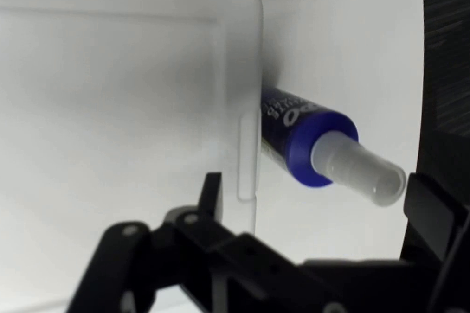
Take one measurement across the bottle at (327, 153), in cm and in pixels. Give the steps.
Real size ≈ 4.8 cm
Opposite edges: (314, 187), (343, 114)
Size in pixels = √((343 − 314)² + (187 − 114)²) = 79 px
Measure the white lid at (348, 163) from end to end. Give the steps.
Real size ≈ 5.6 cm
Opposite edges: (315, 143), (401, 195)
Size in pixels = √((401 − 315)² + (195 − 143)²) = 100 px
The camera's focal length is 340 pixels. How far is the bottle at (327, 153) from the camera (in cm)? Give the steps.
Depth = focal length × real size ÷ size in pixels = 340 × 4.8 ÷ 79 = 20.7 cm
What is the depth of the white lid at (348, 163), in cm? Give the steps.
Depth = focal length × real size ÷ size in pixels = 340 × 5.6 ÷ 100 = 19.0 cm
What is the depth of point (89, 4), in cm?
15.0
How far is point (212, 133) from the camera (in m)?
0.191
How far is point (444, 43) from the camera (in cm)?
143.5
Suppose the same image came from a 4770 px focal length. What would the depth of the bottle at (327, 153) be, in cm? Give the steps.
Depth = focal length × real size ÷ size in pixels = 4770 × 4.8 ÷ 79 = 289.8 cm
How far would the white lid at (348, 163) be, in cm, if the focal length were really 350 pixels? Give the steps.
Depth = focal length × real size ÷ size in pixels = 350 × 5.6 ÷ 100 = 19.6 cm
